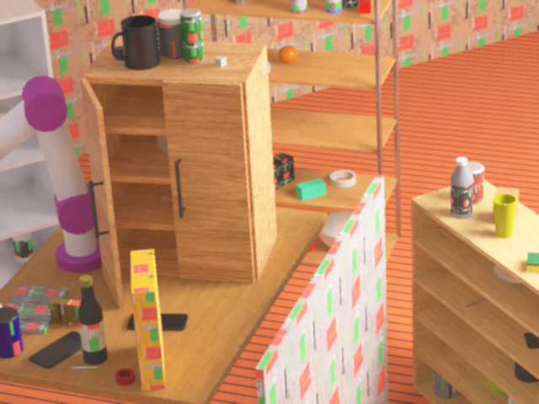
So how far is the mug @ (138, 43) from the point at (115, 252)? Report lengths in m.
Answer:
About 0.53 m
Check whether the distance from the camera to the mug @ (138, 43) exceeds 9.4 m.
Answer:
No
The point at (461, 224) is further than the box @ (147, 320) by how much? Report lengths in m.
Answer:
About 0.88 m
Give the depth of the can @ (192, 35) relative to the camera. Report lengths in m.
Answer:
About 4.04 m
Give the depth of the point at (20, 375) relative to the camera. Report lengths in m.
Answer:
About 3.90 m
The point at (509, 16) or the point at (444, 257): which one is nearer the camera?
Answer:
The point at (444, 257)
